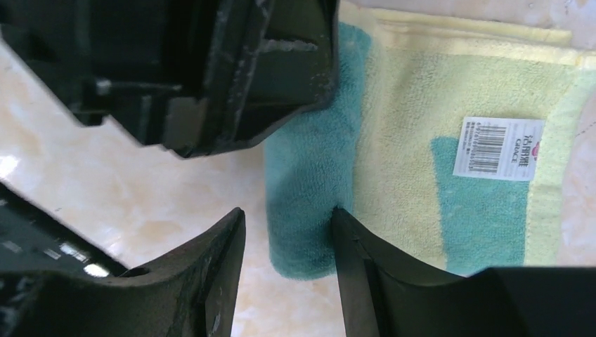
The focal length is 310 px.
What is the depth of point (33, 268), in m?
0.16
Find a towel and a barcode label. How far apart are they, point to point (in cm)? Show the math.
Towel: at (360, 157), depth ≈ 15.2 cm
Barcode label: at (500, 140), depth ≈ 14.7 cm
Offset across the image ≈ 6.8 cm
Depth offset = 15.2 - 14.7 = 0.5 cm
Distance = sqrt(offset across the image^2 + depth offset^2) = sqrt(6.8^2 + 0.5^2) = 6.8 cm
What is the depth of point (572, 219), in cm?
18.7
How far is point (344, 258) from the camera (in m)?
0.12
